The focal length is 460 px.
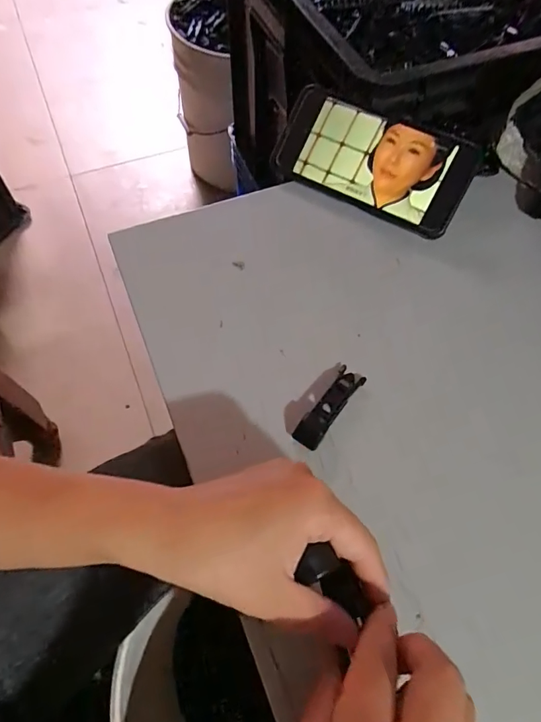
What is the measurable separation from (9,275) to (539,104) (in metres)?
1.095

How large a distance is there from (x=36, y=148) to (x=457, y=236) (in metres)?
1.488

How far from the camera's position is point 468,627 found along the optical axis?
29.1cm

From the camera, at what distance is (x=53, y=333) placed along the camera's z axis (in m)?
1.053

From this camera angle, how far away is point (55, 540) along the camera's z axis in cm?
22.3

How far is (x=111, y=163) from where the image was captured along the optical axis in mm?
1294

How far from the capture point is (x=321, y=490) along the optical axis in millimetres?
220

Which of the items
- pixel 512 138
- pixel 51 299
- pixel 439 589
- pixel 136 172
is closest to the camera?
pixel 439 589

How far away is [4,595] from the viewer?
0.366 m

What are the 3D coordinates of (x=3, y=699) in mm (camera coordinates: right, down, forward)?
(-194, 246, 336)

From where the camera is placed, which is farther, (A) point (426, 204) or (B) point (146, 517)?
(A) point (426, 204)

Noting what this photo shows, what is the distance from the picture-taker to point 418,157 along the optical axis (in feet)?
1.277

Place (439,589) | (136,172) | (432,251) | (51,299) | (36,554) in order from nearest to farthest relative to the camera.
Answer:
(36,554) < (439,589) < (432,251) < (51,299) < (136,172)

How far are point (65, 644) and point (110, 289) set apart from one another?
2.805ft

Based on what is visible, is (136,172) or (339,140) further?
(136,172)

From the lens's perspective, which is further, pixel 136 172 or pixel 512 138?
pixel 136 172

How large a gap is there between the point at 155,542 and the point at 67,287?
39.53 inches

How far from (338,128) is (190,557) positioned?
0.366 m

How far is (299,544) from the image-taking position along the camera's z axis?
0.689 feet

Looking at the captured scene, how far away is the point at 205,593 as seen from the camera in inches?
8.22

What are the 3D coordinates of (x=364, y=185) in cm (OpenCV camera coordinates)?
(8.2, -15.2, 40.4)

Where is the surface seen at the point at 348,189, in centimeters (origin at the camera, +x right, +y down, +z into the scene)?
(6.8, -14.9, 40.7)

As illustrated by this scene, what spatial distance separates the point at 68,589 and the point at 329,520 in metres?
0.275
